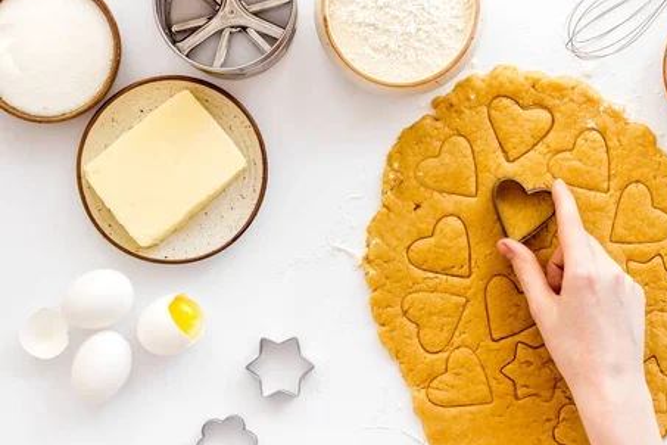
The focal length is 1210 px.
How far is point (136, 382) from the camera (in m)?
0.923
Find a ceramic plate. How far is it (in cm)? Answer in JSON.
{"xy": [218, 209], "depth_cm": 90.2}
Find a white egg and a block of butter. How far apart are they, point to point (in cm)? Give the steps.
White egg: at (100, 367), depth: about 87.6 cm
Block of butter: at (165, 170), depth: about 88.3 cm
Difference in the image plane: about 15.0 cm
Depth difference = 88.3 - 87.6 = 0.7 cm
Total distance = sqrt(difference in the image plane^2 + depth difference^2) = sqrt(15.0^2 + 0.7^2) = 15.0 cm
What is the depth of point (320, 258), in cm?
92.4
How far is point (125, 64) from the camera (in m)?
0.913
